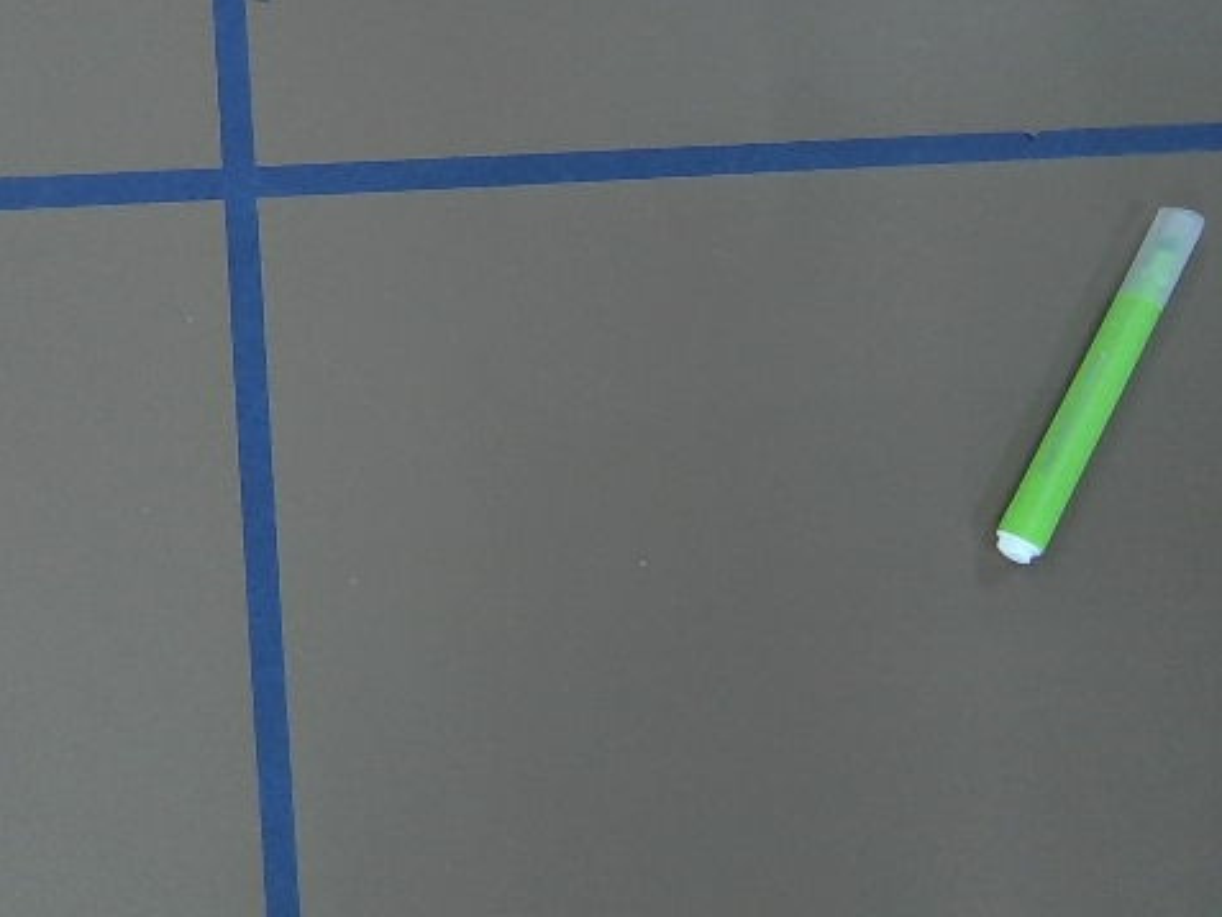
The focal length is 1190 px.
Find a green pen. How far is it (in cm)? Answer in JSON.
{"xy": [1026, 531], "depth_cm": 37.9}
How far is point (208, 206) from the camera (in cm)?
37.3
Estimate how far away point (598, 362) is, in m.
0.387
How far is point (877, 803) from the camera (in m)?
0.389
